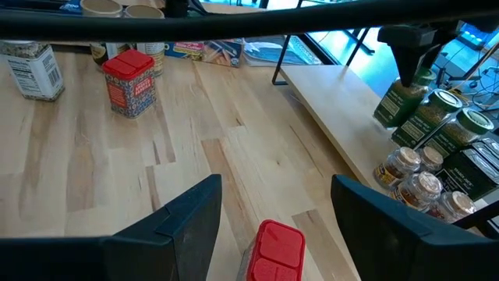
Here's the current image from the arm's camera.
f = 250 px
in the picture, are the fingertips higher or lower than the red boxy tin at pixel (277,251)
higher
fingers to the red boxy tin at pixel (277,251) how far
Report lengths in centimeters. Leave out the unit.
14.8
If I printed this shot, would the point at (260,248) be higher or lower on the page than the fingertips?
lower
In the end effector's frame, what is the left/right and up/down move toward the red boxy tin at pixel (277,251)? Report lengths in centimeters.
1.0 right, 12.0 down
